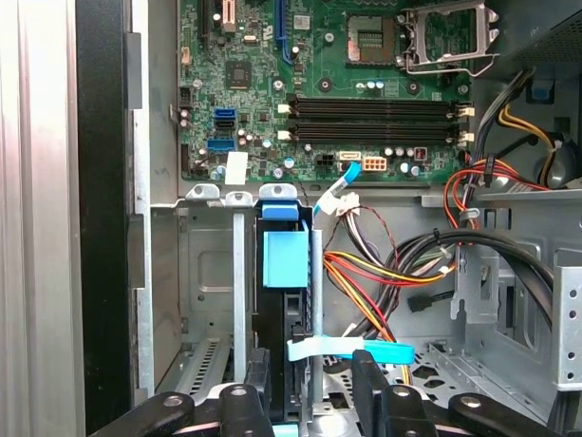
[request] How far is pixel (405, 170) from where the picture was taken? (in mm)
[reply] 312
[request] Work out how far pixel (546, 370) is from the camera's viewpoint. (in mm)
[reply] 232
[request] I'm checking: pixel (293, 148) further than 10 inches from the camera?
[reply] yes
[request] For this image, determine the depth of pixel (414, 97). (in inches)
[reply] 12.5
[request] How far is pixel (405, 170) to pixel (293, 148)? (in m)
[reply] 0.095
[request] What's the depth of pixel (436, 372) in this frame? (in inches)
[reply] 11.5
